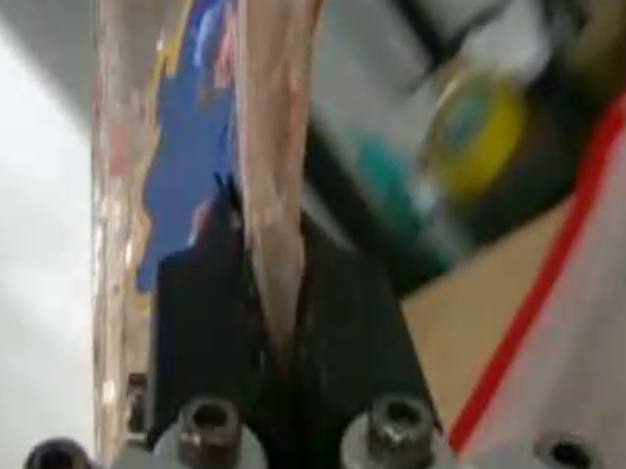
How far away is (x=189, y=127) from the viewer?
0.14 metres

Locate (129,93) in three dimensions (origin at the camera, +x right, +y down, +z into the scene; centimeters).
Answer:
(-3.7, -2.1, 15.1)

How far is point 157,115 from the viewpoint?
14.7 cm

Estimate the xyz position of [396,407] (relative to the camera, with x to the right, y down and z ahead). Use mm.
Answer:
(10, 16, 98)

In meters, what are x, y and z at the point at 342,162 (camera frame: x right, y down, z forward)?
(0.030, -0.061, 0.880)

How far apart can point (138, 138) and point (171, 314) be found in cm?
4.5

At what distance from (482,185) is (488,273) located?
184 mm

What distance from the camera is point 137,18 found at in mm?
151

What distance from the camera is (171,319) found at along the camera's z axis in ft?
0.37

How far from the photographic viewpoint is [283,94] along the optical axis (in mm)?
129

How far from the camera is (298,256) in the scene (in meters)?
0.12

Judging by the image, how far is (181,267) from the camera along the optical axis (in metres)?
0.12

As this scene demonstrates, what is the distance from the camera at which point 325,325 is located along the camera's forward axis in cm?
11.4

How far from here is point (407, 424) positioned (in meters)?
0.10
